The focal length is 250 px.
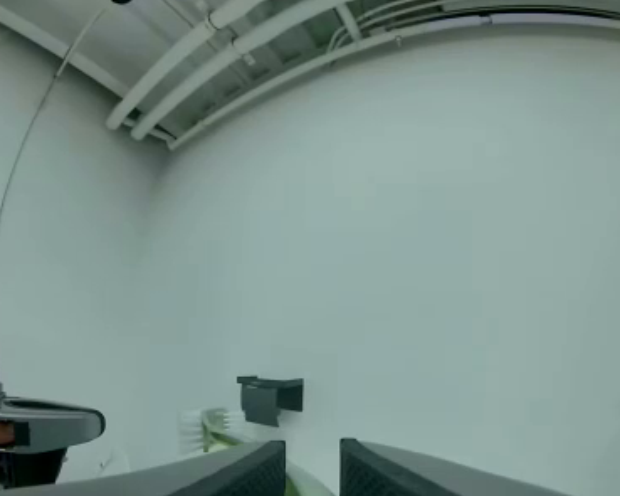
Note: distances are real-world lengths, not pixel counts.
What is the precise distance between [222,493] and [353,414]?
638 millimetres

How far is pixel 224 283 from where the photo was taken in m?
0.966

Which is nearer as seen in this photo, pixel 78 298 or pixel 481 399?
pixel 481 399

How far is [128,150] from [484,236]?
6.536 ft

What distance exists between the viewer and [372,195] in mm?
811

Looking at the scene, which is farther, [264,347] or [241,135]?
[241,135]

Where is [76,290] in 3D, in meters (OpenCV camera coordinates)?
(-1.195, 0.139, 1.032)

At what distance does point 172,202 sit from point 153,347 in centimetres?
84.3

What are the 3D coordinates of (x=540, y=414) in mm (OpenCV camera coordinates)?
(525, 333, 364)

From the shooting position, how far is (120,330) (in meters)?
1.162

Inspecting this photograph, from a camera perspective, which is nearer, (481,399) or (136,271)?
(481,399)

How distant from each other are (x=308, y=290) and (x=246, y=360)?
0.322 m

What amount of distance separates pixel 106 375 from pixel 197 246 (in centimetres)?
84.6

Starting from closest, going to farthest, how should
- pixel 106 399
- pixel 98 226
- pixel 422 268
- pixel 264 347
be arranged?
1. pixel 422 268
2. pixel 264 347
3. pixel 106 399
4. pixel 98 226

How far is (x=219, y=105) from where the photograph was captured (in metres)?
1.718

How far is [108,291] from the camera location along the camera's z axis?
1181 mm

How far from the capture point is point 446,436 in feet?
1.429

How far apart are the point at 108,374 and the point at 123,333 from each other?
0.781 ft

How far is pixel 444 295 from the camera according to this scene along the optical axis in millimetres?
587

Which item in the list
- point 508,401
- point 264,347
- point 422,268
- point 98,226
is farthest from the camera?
point 98,226

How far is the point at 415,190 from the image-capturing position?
0.748 metres

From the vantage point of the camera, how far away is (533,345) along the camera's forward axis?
440mm

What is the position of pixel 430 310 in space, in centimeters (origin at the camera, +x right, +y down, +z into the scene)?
(30.5, 14.5, 58.7)
